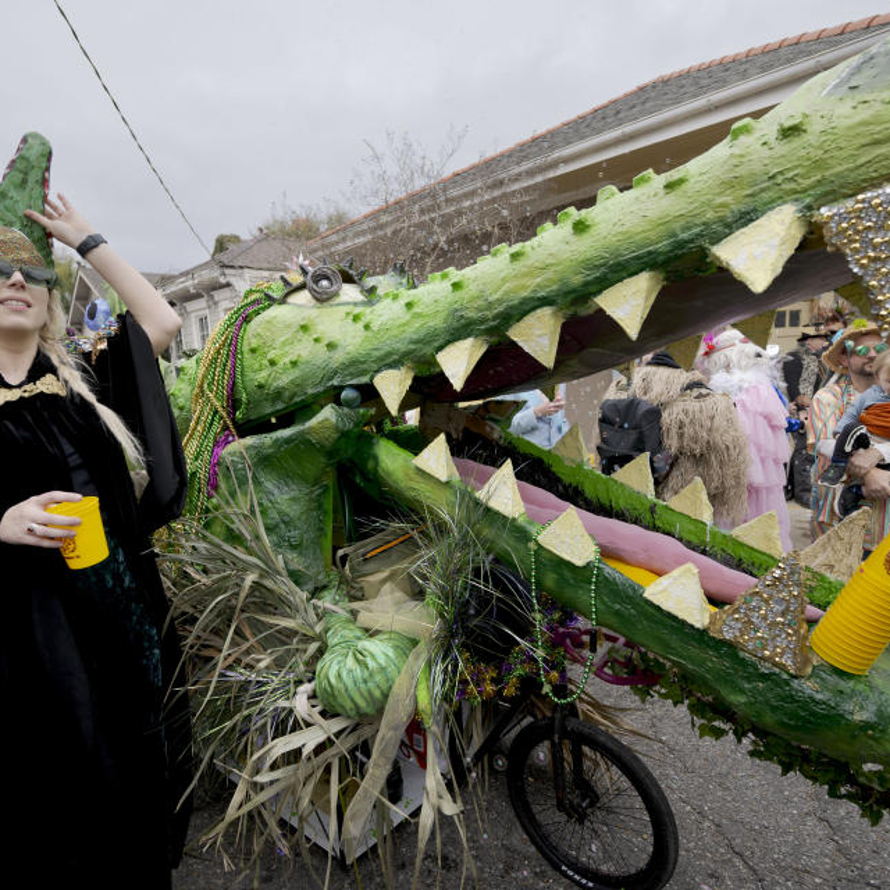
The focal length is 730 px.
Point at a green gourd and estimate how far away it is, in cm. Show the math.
Position in the image: (358, 668)
Edge pixels: (337, 712), (373, 636)
Apparent size = √((373 - 337)² + (712 - 636)²) = 84 px
Physical size ≈ 21.4 cm
Depth = focal length × physical size / apparent size = 730 × 21.4 / 84 = 186.0 cm
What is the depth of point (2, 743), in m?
1.659
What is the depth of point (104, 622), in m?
1.766
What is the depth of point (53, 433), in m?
1.721
